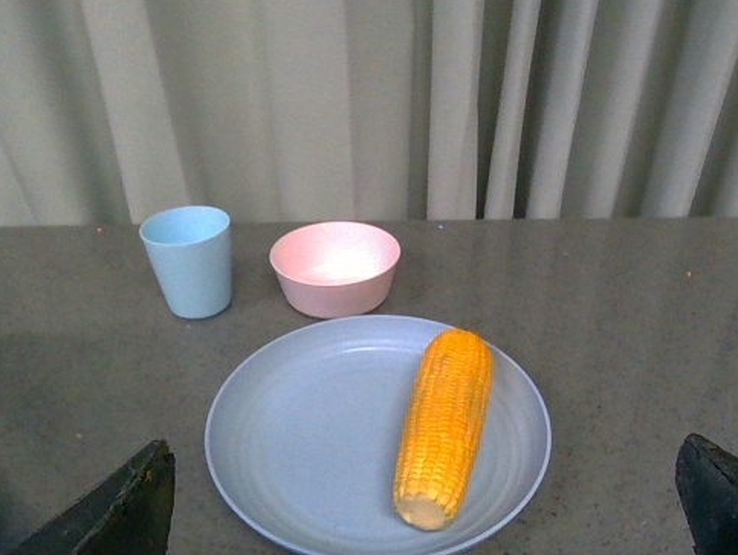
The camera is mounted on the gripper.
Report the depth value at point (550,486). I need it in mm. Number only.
379

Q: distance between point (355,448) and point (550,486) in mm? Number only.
129

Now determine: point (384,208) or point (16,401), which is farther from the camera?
point (384,208)

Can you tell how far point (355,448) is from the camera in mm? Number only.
404

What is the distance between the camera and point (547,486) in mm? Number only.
379

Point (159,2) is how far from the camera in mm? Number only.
608

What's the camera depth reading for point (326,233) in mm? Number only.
617

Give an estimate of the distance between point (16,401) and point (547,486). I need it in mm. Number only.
394

